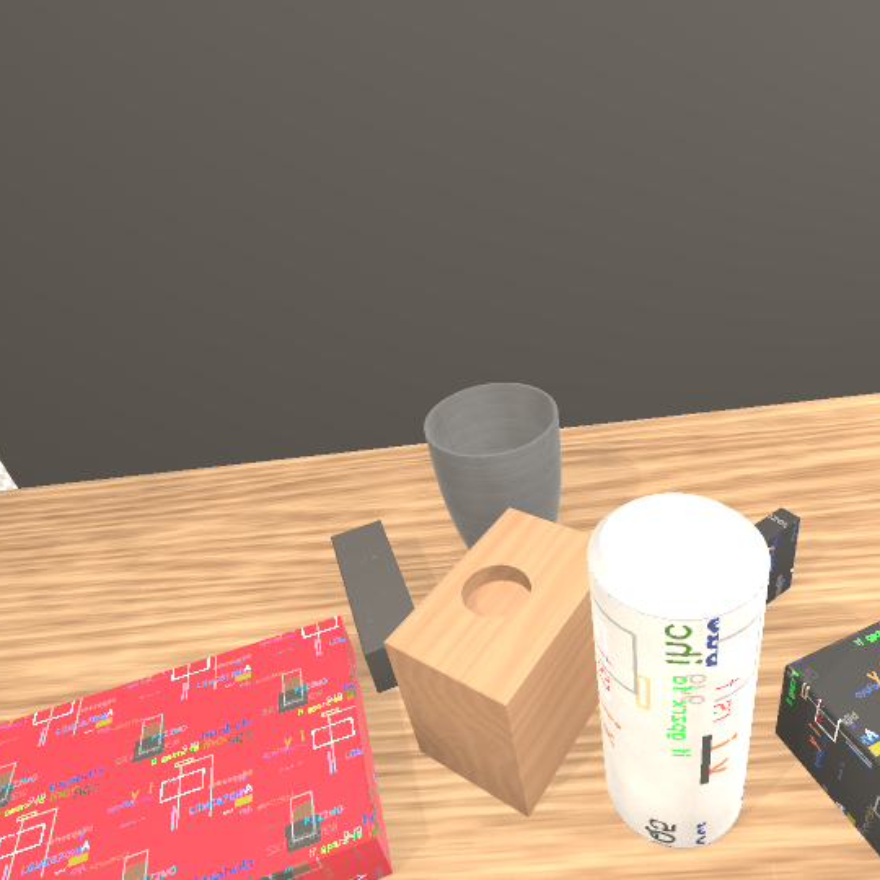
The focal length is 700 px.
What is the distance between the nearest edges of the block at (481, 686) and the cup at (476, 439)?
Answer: 23 millimetres
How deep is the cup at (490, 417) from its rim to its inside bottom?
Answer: 85 millimetres
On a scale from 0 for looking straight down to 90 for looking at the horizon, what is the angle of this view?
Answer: 57°
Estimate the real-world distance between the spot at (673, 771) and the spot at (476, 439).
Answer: 221 millimetres
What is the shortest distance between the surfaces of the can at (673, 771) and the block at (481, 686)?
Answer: 17 millimetres
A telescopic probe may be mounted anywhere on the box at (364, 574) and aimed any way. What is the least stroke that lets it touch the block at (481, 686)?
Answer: 21 millimetres
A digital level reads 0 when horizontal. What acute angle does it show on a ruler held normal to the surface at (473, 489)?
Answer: 2°
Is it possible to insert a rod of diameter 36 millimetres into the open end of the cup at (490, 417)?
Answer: yes
